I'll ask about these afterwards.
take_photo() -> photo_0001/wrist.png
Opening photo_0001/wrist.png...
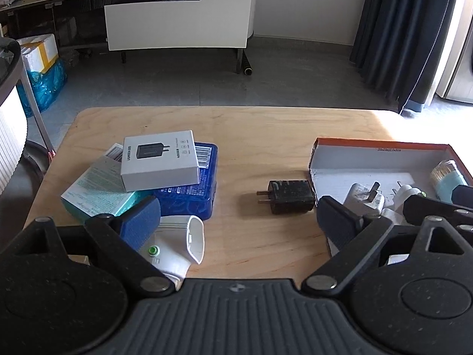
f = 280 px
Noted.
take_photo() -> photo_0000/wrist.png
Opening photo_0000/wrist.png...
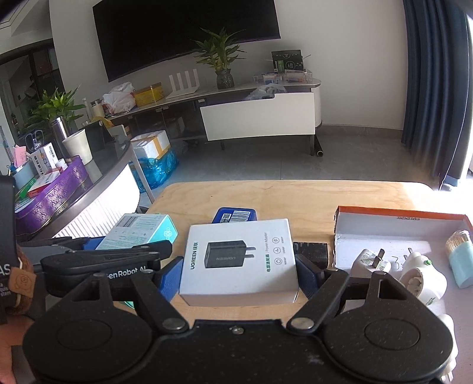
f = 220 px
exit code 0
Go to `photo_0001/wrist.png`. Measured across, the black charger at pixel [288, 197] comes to 0.05 metres.
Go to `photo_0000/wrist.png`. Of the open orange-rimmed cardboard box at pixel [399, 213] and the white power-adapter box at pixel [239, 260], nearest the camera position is the white power-adapter box.
